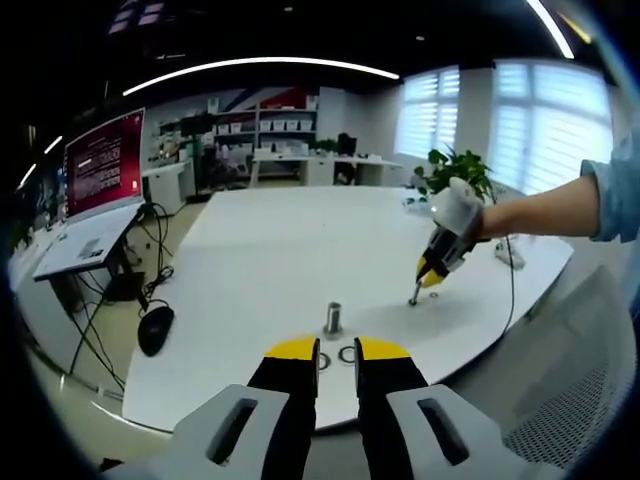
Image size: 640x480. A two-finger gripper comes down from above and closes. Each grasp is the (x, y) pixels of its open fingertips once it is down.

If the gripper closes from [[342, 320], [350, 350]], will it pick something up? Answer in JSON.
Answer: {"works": false, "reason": "finger_hits_object"}

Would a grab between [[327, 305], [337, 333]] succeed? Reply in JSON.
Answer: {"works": true}

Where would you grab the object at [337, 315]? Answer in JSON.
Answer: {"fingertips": [[321, 321], [342, 313]]}

